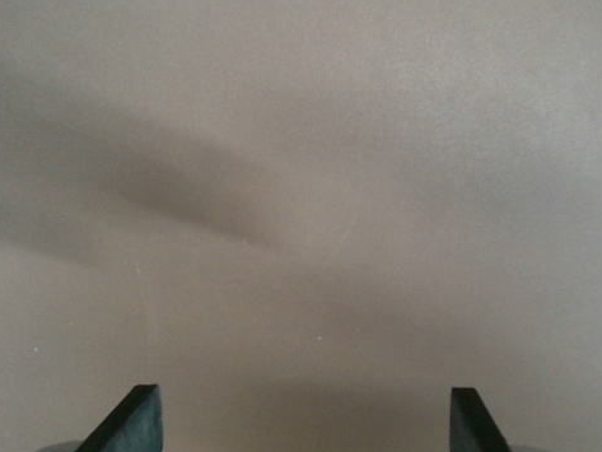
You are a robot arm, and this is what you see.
The distance from the camera to the spot at pixel (206, 153) comes out to 23 cm.
The distance from the camera to the spot at pixel (28, 339) comes out to 26 cm.
The distance from the camera to the spot at pixel (208, 59) comes out to 21 cm.
The distance from the camera to the spot at pixel (371, 77) comes out to 22 cm.
